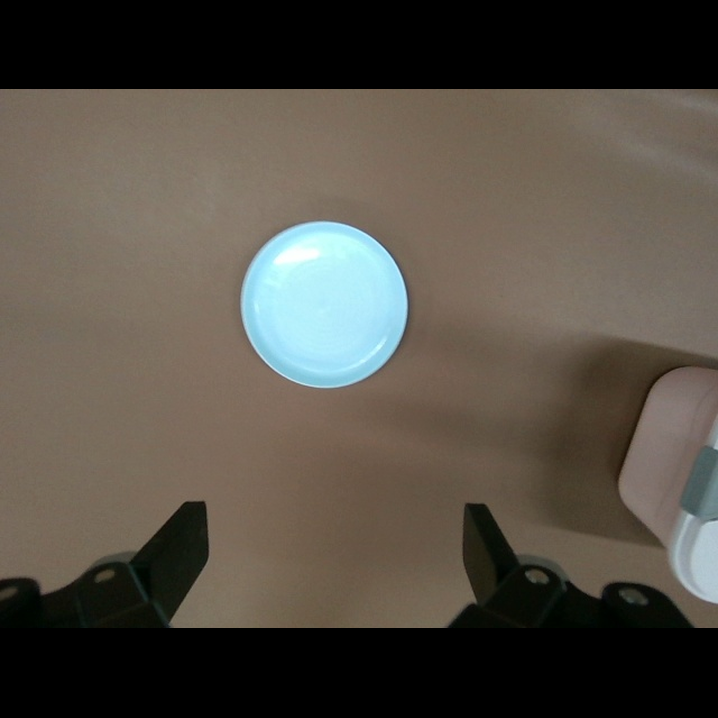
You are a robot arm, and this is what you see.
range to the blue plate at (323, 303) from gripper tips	14.3 inches
